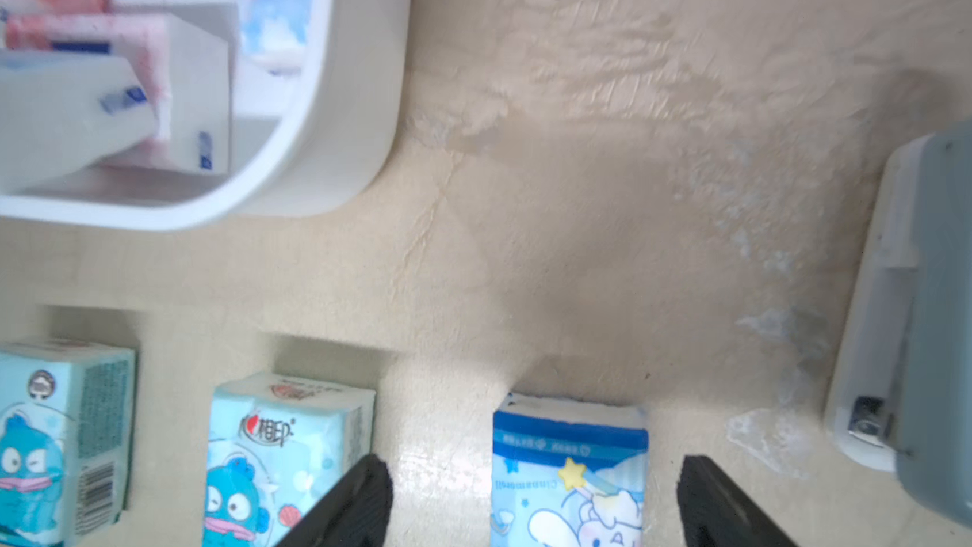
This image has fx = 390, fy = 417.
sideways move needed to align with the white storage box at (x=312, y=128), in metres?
0.061 m to the left
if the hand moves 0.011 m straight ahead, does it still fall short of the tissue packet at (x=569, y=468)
yes
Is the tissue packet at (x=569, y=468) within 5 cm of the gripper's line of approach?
yes
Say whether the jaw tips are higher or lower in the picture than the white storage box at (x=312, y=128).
lower
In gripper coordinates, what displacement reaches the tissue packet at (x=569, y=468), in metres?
0.011 m to the right; 0.026 m down; 0.023 m forward
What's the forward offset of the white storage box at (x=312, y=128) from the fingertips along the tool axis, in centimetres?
~4.5 cm
